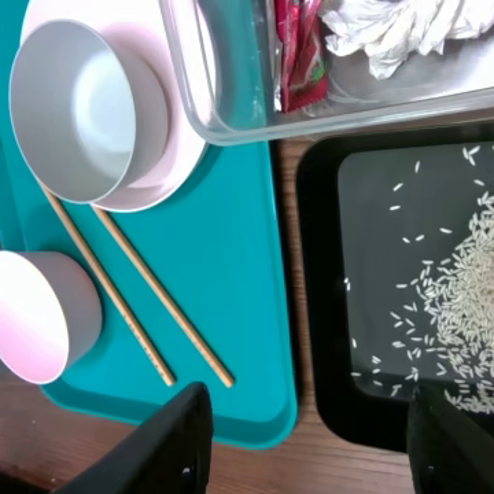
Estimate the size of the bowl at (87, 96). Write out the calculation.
Physical span: about 12.2 cm
Edges: (88, 28), (88, 202)
Span in pixels = 202 - 28 = 174 px
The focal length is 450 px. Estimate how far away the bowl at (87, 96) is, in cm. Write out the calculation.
Depth = focal length * physical span / span in pixels = 450 * 12.2 / 174 = 31.6 cm
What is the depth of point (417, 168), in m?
0.260
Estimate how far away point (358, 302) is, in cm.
29.5
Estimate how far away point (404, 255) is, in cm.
27.6
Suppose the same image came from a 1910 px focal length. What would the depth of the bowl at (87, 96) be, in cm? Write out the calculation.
Depth = focal length * physical span / span in pixels = 1910 * 12.2 / 174 = 133.9 cm
